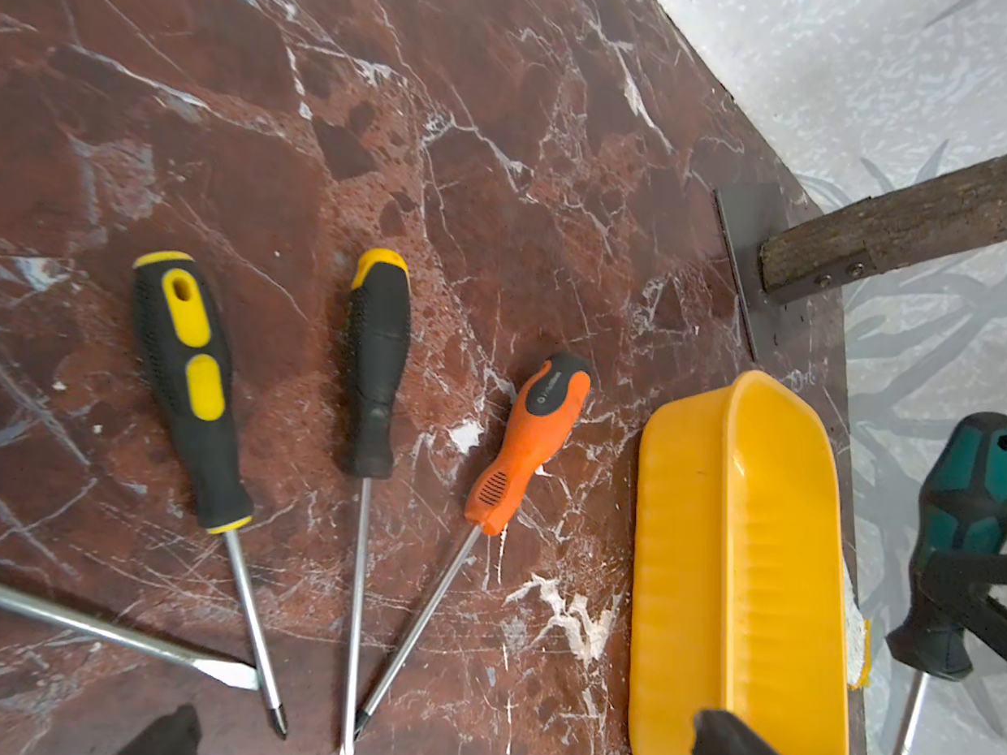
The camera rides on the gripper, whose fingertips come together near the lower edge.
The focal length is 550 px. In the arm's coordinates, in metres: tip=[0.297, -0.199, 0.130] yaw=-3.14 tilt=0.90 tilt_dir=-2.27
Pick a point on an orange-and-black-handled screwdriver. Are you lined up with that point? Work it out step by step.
Orange-and-black-handled screwdriver: pixel (545, 412)
Where the gripper would land if lowered straight down: (221, 641)
Gap right in the image ≈ 0.135 m
Gap up in the image ≈ 0.088 m
Image right, in the arm's axes = (cos(yaw), sin(yaw)) = (cos(-3.14), sin(-3.14)) = (-1.000, -0.002)
Image up, in the arm's axes = (-sin(yaw), cos(yaw)) = (0.002, -1.000)
Move = gap right × image right + gap up × image up = 0.135 × (-1.000, -0.002) + 0.088 × (0.002, -1.000) = (-0.135, -0.088) m
New position = tip + move = (0.297, -0.199) + (-0.135, -0.088) = (0.162, -0.287) m
Length of the move = √((-0.135)² + (-0.088)²) = 0.161 m
Lined up (within 0.02 m)? 0.161 ≥ 0.02, so no
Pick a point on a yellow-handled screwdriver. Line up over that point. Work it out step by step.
Yellow-handled screwdriver: pixel (182, 338)
Where the gripper would land if lowered straight down: (221, 641)
Gap right in the image ≈ -0.026 m
Gap up in the image ≈ 0.088 m
Image right, in the arm's axes = (cos(yaw), sin(yaw)) = (cos(-3.14), sin(-3.14)) = (-1.000, -0.002)
Image up, in the arm's axes = (-sin(yaw), cos(yaw)) = (0.002, -1.000)
Move = gap right × image right + gap up × image up = -0.026 × (-1.000, -0.002) + 0.088 × (0.002, -1.000) = (0.026, -0.088) m
New position = tip + move = (0.297, -0.199) + (0.026, -0.088) = (0.323, -0.287) m
Length of the move = √(0.026² + (-0.088)²) = 0.092 m
Lined up already (within 0.02 m)? 0.092 ≥ 0.02, so no
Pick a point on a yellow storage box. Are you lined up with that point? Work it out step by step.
Yellow storage box: pixel (762, 666)
Where the gripper would land if lowered straight down: (221, 641)
Gap right in the image ≈ 0.366 m
Gap up in the image ≈ -0.053 m
Image right, in the arm's axes = (cos(yaw), sin(yaw)) = (cos(-3.14), sin(-3.14)) = (-1.000, -0.002)
Image up, in the arm's axes = (-sin(yaw), cos(yaw)) = (0.002, -1.000)
Move = gap right × image right + gap up × image up = 0.366 × (-1.000, -0.002) + (-0.053) × (0.002, -1.000) = (-0.366, 0.052) m
New position = tip + move = (0.297, -0.199) + (-0.366, 0.052) = (-0.069, -0.147) m
Length of the move = √((-0.366)² + 0.052²) = 0.370 m
Lined up (within 0.02 m)? 0.370 ≥ 0.02, so no
